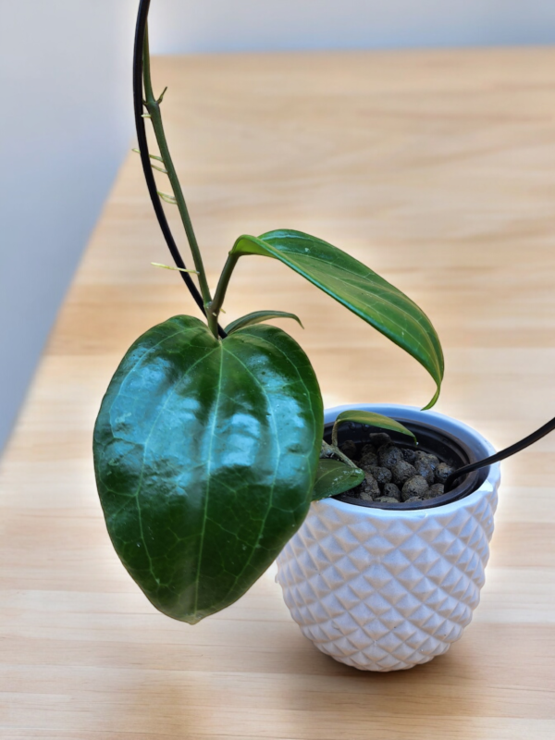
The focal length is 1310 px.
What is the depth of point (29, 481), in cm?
73.4
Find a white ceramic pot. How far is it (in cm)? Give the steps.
Location: (390, 567)
Edge pixels: (318, 648), (494, 450)
Size in the image = √((494 - 318)² + (648 - 450)²) = 265 px
Physical size ≈ 11.3 cm
Distance = focal length × physical size / size in the image = 1310 × 11.3 / 265 = 55.9 cm
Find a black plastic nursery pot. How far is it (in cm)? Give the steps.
Location: (425, 445)
Edge pixels: (324, 437), (487, 474)
Size in the image = √((487 - 324)² + (474 - 437)²) = 167 px
Physical size ≈ 7.6 cm
Distance = focal length × physical size / size in the image = 1310 × 7.6 / 167 = 59.6 cm
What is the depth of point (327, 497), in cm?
55.2
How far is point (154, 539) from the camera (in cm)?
49.2
